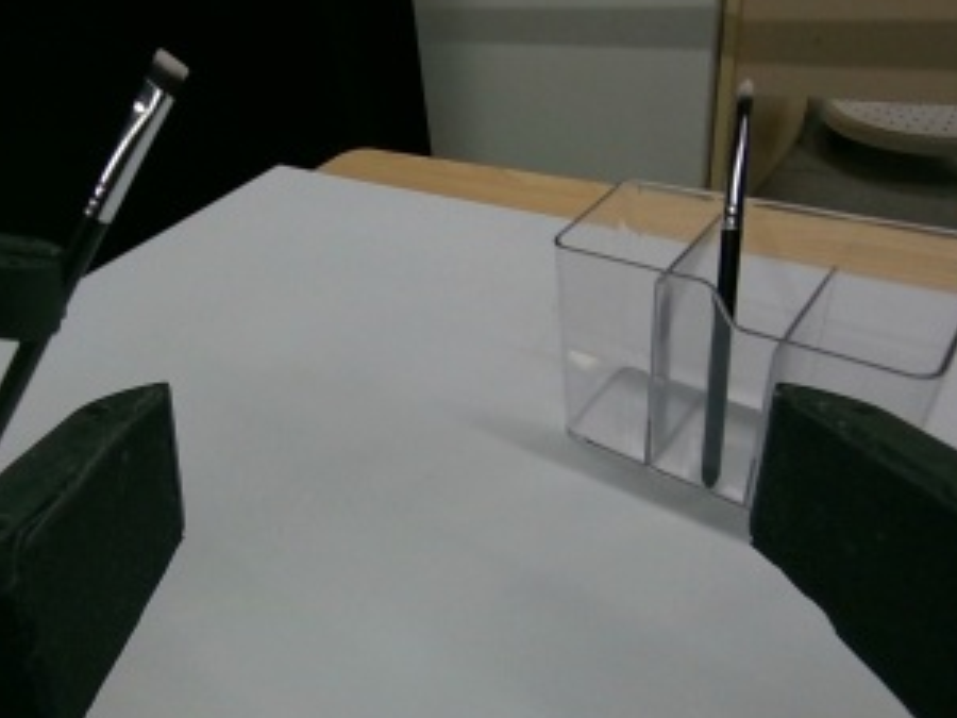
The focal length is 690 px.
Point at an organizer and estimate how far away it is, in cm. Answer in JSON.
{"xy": [859, 285], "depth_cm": 24.7}
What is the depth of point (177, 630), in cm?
27.6
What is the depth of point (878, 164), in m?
1.63
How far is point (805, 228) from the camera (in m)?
0.25
